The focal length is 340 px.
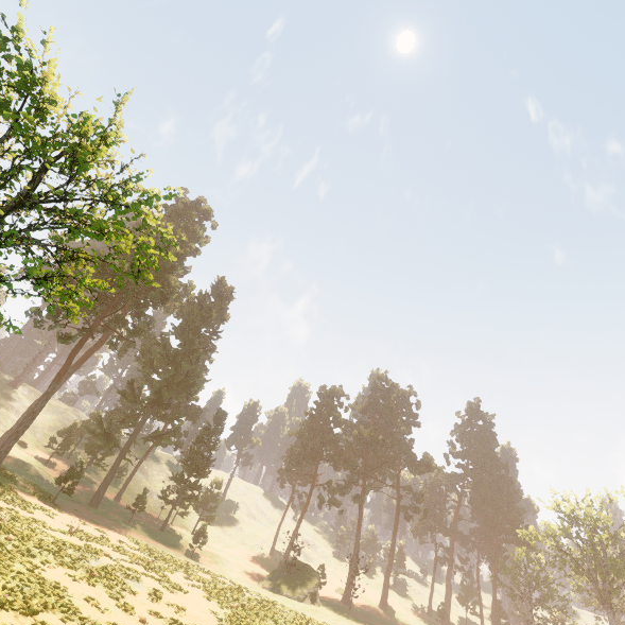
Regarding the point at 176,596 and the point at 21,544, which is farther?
the point at 176,596

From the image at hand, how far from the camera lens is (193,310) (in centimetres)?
4758

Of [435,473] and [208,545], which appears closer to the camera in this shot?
[208,545]

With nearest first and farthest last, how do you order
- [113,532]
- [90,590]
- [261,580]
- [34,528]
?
1. [90,590]
2. [34,528]
3. [113,532]
4. [261,580]

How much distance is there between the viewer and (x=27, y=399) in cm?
6638

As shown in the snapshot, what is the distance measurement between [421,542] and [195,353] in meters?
60.0

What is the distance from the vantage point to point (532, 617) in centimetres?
4620

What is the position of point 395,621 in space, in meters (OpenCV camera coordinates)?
(11.78, 44.20, 47.33)

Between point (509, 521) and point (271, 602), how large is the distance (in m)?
54.0

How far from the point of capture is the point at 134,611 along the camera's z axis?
13787 mm

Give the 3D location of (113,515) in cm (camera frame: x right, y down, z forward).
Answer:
(-2189, 2229, 3613)

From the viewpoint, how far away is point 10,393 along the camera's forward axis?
60.3 meters

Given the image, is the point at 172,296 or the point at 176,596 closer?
the point at 176,596

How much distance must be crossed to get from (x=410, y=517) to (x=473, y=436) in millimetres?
26364

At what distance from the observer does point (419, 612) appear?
59.4 metres

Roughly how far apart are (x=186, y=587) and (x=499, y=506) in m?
63.0

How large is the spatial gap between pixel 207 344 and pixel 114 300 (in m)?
16.1

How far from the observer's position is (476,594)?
6375 cm

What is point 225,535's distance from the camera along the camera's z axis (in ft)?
202

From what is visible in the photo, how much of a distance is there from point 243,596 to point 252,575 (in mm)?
20640

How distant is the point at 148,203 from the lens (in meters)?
7.70

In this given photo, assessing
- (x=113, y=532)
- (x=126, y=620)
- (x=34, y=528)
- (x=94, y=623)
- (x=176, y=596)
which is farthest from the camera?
(x=113, y=532)

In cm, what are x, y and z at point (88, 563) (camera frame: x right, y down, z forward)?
(-1101, 1239, 1610)
